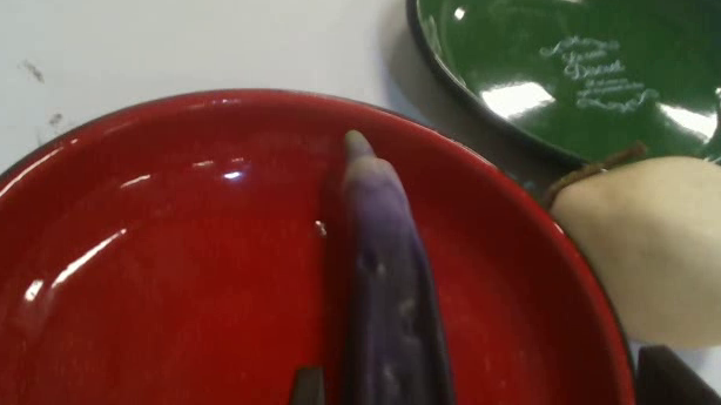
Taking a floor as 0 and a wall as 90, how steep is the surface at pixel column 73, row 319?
About 9°
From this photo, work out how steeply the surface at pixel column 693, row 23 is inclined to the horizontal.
About 43°
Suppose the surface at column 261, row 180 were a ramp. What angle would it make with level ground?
About 27°
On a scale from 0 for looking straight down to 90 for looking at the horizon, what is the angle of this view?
About 42°
